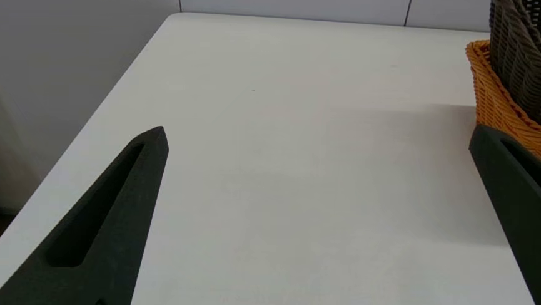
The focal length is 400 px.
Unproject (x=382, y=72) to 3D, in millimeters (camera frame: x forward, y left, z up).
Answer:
(586, -166, 117)

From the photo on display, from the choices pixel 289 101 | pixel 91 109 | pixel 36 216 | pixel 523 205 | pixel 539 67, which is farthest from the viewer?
pixel 91 109

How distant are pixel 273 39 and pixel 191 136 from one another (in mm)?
276

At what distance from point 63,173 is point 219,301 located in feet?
0.680

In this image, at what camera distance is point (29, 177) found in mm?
1078

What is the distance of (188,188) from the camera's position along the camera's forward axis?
38.9cm

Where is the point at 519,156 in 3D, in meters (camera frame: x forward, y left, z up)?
(0.101, -0.065, -0.001)

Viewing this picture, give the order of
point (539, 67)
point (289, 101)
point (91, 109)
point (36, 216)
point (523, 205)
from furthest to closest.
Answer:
point (91, 109) → point (289, 101) → point (36, 216) → point (539, 67) → point (523, 205)

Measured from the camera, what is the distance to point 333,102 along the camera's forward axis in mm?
518

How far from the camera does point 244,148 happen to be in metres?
0.438

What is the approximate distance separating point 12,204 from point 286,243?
1.108 metres

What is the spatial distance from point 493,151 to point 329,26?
2.121ft

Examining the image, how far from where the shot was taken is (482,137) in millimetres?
112

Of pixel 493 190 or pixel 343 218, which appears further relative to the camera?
pixel 343 218

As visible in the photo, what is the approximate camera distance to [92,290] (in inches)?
2.94

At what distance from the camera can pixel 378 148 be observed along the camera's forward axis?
0.447 m

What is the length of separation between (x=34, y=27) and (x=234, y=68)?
44.3 cm

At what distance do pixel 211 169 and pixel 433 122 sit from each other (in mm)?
281

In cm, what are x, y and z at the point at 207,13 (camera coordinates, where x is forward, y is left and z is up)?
(72.7, 11.1, 24.7)

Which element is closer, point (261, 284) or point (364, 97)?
point (261, 284)

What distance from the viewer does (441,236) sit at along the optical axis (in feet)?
1.154

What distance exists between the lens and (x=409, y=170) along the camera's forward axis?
420mm

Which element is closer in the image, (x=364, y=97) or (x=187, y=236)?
(x=187, y=236)
